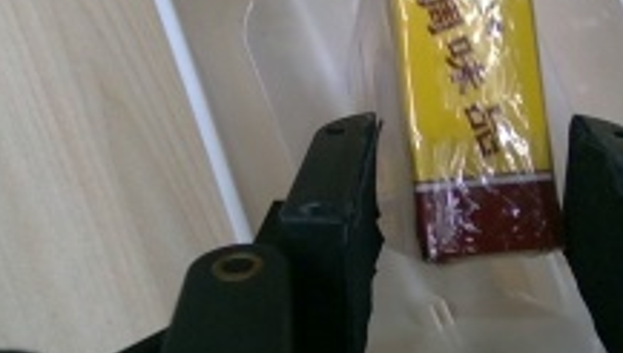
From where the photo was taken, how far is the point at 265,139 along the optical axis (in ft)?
0.710

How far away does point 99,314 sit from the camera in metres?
0.214

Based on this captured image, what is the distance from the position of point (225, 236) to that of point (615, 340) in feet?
0.504

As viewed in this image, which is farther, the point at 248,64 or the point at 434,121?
the point at 248,64

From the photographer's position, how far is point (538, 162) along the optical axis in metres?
0.084

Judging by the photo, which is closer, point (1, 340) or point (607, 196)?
point (607, 196)

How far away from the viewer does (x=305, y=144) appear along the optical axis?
0.216 meters

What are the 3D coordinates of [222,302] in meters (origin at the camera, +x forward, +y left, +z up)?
(0.066, 0.009, -0.013)

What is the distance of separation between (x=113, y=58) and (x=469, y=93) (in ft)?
0.516

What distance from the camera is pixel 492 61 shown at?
0.274 feet

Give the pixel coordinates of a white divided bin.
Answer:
(202, 61)

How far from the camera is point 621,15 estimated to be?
0.598ft

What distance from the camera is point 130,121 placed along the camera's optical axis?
21.7 centimetres

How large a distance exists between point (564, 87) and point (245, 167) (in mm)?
115

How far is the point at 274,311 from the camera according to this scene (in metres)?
0.065

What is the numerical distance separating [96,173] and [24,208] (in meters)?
0.024

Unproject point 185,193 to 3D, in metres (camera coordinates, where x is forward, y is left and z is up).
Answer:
(0.216, 0.041, -0.005)

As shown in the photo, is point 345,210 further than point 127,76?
No
